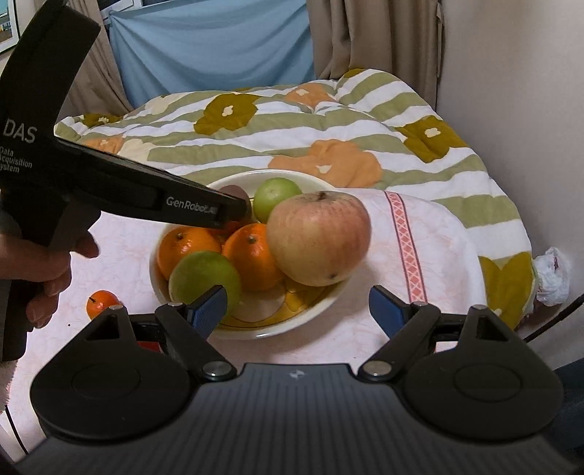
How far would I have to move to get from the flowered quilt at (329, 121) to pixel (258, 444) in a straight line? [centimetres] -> approx. 81.8 cm
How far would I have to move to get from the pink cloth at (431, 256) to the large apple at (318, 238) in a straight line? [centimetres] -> approx. 14.6 cm
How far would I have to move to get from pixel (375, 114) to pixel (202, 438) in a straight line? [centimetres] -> approx. 99.5 cm
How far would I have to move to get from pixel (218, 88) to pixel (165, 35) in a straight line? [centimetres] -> approx. 46.3 cm
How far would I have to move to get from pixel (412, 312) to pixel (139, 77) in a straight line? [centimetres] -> approx. 176.8 cm
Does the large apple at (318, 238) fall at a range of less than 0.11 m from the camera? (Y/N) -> N
